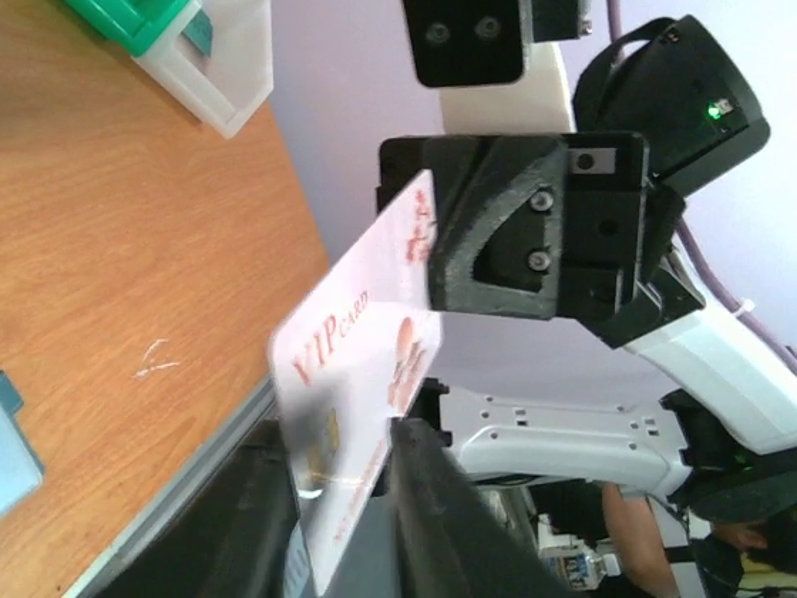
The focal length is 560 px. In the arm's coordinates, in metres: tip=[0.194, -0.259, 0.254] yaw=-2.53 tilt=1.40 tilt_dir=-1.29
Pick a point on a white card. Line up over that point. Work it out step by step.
White card: at (362, 341)
Spot straight below the gripper: (325, 452)
Gap right in the image ≈ 0.003 m
Gap up in the image ≈ 0.024 m
Image right, in the arm's axes = (cos(yaw), sin(yaw)) = (cos(-2.53), sin(-2.53)) = (-0.819, -0.574)
Image up, in the arm's axes = (-sin(yaw), cos(yaw)) = (0.574, -0.819)
Move = gap right · image right + gap up · image up = 0.003 · (-0.819, -0.574) + 0.024 · (0.574, -0.819) = (0.011, -0.021) m
Target = tip + move = (0.194, -0.259) + (0.011, -0.021) = (0.205, -0.280) m
Length of the move = √(0.011² + (-0.021)²) = 0.024 m
Already lined up (within 0.02 m)? 0.024 ≥ 0.02, so no
